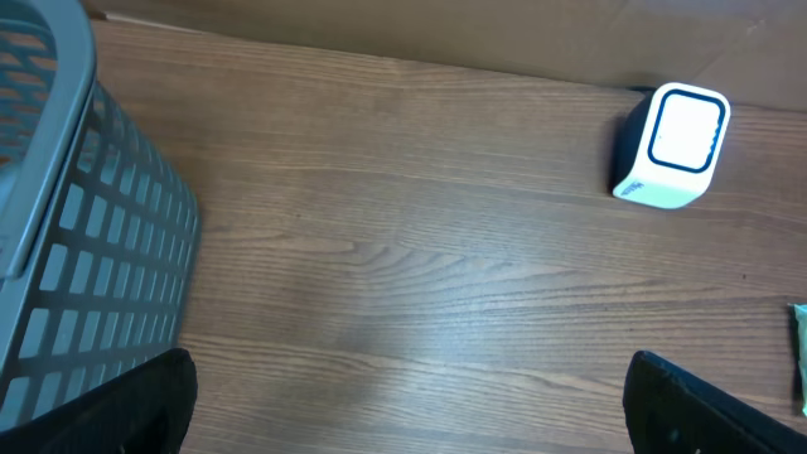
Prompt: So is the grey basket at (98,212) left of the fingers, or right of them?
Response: Pretty sure it's left.

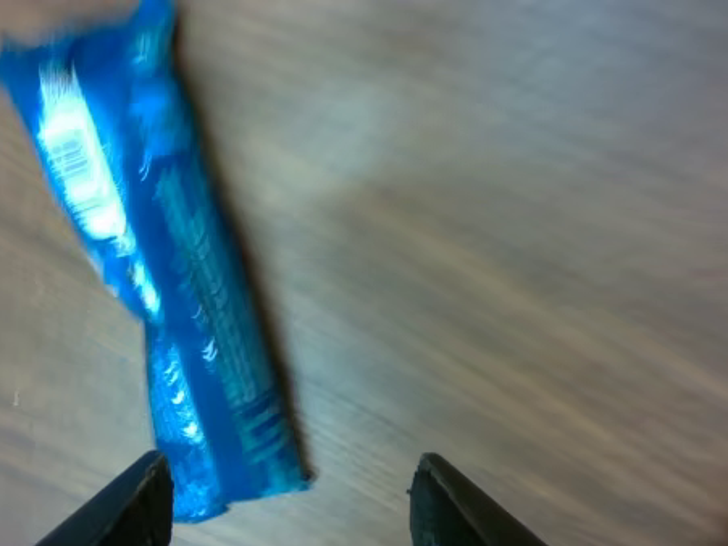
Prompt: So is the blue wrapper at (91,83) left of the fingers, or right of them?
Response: Pretty sure it's left.

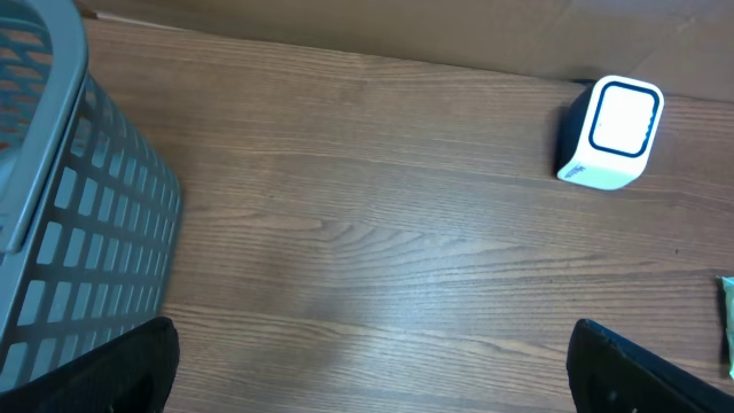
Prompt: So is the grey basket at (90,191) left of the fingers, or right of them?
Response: Pretty sure it's left.

